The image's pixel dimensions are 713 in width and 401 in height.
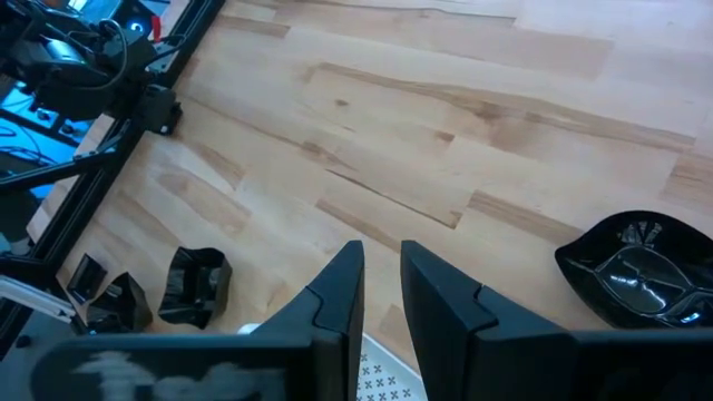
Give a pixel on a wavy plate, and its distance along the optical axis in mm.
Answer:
(640, 262), 257 mm

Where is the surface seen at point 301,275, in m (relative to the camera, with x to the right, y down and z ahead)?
(-0.059, 0.084, 0.394)

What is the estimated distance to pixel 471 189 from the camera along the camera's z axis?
13.46 inches

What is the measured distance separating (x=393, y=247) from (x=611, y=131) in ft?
0.70

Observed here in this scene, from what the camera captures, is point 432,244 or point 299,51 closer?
point 432,244

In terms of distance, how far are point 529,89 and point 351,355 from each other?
351mm

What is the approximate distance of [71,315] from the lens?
0.56 meters

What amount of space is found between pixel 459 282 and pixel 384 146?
0.33m

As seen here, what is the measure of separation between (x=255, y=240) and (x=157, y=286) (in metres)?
0.17

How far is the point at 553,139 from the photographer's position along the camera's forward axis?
323mm

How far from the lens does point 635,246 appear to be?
25.8 centimetres

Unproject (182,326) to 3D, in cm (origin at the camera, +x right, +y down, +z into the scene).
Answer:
(-21.4, 15.9, 44.5)

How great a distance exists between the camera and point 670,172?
0.28 meters

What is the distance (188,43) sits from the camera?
0.64 metres

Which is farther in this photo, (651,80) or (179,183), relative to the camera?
(179,183)

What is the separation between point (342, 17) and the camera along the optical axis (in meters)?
0.50

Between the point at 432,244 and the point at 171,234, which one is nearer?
the point at 432,244

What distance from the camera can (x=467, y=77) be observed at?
0.38 metres
